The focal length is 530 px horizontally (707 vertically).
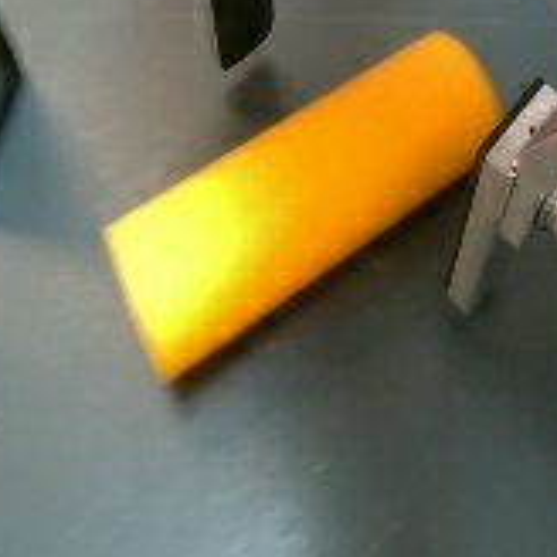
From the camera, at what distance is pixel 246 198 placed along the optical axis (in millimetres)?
125

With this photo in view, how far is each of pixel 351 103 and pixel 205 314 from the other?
0.06 m

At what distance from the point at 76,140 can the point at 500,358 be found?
0.436 ft

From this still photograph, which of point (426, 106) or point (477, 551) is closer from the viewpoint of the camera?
point (477, 551)

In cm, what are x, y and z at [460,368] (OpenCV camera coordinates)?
(4.5, 1.7, 12.8)

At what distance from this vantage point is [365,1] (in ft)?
0.61

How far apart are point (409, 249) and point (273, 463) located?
0.184ft

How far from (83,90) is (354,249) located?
0.335 ft

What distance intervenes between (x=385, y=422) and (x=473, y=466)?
0.069 feet

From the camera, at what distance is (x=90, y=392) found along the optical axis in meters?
0.14

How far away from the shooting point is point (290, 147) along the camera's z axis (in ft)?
0.42

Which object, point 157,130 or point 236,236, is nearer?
point 236,236

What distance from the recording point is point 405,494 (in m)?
0.12

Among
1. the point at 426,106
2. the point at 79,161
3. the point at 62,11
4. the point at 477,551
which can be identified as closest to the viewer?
the point at 477,551

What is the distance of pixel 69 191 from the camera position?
16.0 centimetres

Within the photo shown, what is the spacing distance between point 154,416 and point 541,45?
0.15 m

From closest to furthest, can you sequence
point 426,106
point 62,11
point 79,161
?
point 426,106 < point 79,161 < point 62,11

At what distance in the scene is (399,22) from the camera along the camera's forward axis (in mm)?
179

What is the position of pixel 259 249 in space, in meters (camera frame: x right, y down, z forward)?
(-0.004, -0.005, 0.122)

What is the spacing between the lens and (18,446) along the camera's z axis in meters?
0.13

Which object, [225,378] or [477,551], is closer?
[477,551]

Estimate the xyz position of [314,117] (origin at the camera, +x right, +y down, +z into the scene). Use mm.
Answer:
(9, -31, 134)

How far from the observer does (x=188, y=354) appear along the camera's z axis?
122mm
